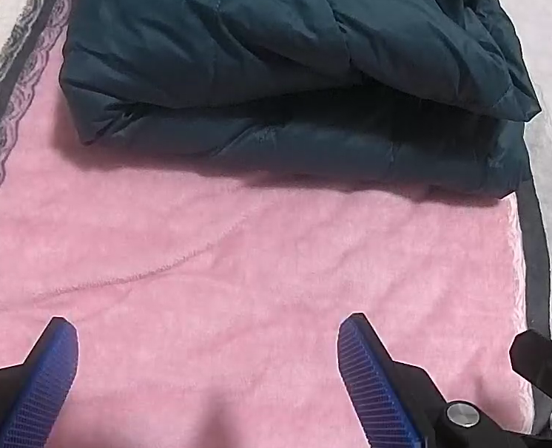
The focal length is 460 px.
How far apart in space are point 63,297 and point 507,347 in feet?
0.868

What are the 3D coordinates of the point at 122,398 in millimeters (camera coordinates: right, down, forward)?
(-66, 78, 184)

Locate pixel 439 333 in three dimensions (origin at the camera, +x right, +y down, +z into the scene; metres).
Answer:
(0.097, 0.063, 0.251)

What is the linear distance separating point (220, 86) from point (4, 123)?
4.96 inches

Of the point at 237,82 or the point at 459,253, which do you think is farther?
the point at 459,253

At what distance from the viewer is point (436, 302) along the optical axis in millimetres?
259

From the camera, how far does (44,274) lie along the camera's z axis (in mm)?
196

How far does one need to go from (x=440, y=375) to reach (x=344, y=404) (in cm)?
6.5

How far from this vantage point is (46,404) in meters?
0.086

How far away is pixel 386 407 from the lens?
0.088 m

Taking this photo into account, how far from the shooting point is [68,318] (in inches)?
7.51

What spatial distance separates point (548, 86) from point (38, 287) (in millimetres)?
470

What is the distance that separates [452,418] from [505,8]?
51.4cm

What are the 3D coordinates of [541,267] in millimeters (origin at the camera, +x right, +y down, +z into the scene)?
(196, 32, 295)

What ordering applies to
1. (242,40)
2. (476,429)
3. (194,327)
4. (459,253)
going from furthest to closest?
1. (459,253)
2. (194,327)
3. (242,40)
4. (476,429)

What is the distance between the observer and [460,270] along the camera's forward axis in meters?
0.273

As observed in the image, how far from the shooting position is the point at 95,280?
203 mm

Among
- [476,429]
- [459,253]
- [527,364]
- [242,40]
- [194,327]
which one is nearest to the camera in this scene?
[476,429]

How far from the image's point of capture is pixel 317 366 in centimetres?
22.0

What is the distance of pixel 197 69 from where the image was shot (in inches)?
7.22

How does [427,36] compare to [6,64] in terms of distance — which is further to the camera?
[6,64]

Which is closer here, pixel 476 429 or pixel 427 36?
pixel 476 429

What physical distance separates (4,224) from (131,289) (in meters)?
0.073
